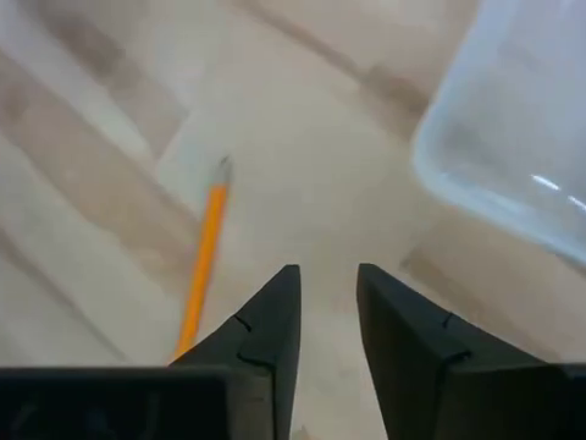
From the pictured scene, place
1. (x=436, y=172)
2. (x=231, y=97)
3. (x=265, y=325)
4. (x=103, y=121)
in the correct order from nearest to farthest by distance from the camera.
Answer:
(x=265, y=325) → (x=436, y=172) → (x=231, y=97) → (x=103, y=121)

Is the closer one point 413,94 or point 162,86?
point 413,94

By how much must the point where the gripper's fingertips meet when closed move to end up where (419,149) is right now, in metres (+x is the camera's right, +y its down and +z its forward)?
(0.042, -0.048, 0.061)

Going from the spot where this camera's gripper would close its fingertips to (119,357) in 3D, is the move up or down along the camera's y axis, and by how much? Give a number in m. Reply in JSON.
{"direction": "down", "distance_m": 0.057}

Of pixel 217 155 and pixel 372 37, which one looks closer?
pixel 372 37

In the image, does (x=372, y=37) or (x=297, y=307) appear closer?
(x=297, y=307)

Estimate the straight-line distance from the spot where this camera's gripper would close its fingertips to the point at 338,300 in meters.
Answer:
0.076

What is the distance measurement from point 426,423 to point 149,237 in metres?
0.176

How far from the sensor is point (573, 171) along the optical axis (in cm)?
15.2

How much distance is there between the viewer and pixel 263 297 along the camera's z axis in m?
0.083

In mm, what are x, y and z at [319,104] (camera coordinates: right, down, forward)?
(12, -53, 183)

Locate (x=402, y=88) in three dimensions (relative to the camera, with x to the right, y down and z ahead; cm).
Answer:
(4.8, -5.7, 17.2)

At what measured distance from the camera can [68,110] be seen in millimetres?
225

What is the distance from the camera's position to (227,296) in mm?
198

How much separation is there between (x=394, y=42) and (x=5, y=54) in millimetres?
228

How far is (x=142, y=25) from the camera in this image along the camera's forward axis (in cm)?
21.0

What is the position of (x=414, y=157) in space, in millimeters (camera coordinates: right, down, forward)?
(53, -27, 171)

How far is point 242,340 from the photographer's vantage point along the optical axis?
0.214 ft

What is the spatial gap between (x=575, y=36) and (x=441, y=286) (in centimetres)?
11.2

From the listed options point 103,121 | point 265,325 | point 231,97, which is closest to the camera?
point 265,325

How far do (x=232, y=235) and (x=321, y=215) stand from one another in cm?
4.6

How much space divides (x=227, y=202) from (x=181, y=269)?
4.3cm

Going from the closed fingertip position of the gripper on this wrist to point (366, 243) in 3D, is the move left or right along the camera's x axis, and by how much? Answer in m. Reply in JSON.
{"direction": "right", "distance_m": 0.021}

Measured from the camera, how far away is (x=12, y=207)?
9.37 inches

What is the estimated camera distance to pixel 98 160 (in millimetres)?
219

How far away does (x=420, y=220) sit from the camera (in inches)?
6.71

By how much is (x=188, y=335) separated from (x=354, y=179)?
0.113 metres
